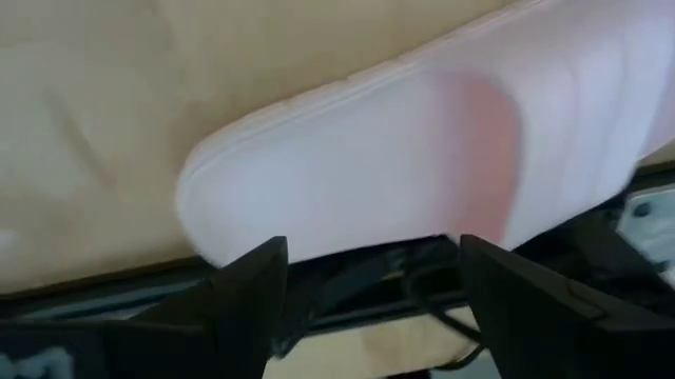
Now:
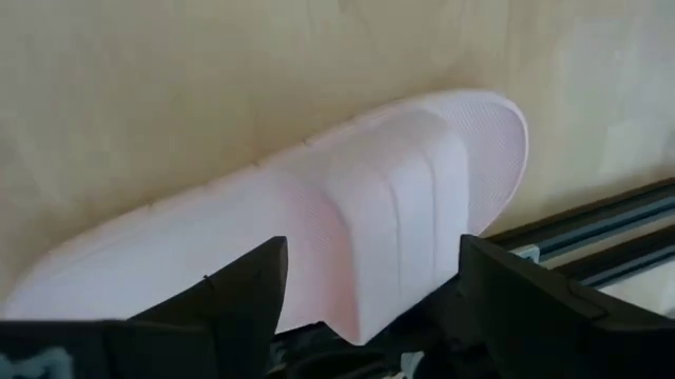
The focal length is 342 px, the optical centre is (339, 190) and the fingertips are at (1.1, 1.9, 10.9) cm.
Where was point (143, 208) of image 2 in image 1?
[282, 105]
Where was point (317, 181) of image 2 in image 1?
[484, 69]
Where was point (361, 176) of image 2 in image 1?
[538, 63]
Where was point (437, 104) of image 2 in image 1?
out of view
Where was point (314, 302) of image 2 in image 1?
[448, 211]
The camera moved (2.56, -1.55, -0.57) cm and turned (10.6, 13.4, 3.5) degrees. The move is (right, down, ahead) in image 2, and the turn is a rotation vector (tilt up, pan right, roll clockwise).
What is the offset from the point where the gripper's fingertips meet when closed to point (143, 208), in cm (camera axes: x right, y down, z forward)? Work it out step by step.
In image 1: (282, 105)
Lens distortion: small
Corrected for the turn = (282, 105) rotated by (-10.6, -13.4, -3.5) degrees = (194, 173)
Parallax in x = 194 - 143 = 51 px
Pixels from centre = 194 - 339 = -145 px
Depth = (focal length * move right - pixels from centre * move ahead) / parallax = (342 * 2.56 - (-145) * (-0.57)) / 51 = (875.52 - 82.65) / 51 = 792.87 / 51 = 15.5 cm
Right of the camera = (x - centre x) * depth / focal length = (143 - 339) * 15.5 / 342 = -8.9 cm
Down from the camera = (y - centre y) * depth / focal length = (208 - 190) * 15.5 / 342 = 0.8 cm
Offset = (right, down, depth) - fingertips = (-8.9, 0.8, 15.5) - (1.1, 1.9, 10.9) = (-10.0, -1.1, 4.6) cm
Would closing now pinch that exact spot? no
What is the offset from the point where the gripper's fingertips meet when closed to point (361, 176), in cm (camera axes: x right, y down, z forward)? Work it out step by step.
In image 1: (538, 63)
Lens distortion: small
Corrected for the turn = (538, 63) rotated by (-10.6, -13.4, -3.5) degrees = (431, 132)
Parallax in x = 431 - 361 = 70 px
Pixels from centre = 431 - 339 = 92 px
Depth = (focal length * move right - pixels from centre * move ahead) / parallax = (342 * 2.56 - 92 * (-0.57)) / 70 = (875.52 - (-52.44)) / 70 = 927.96 / 70 = 13.3 cm
Right of the camera = (x - centre x) * depth / focal length = (361 - 339) * 13.3 / 342 = 0.9 cm
Down from the camera = (y - centre y) * depth / focal length = (176 - 190) * 13.3 / 342 = -0.5 cm
Offset = (right, down, depth) - fingertips = (0.9, -0.5, 13.3) - (1.1, 1.9, 10.9) = (-0.2, -2.4, 2.4) cm
Would closing now pinch that exact spot? no
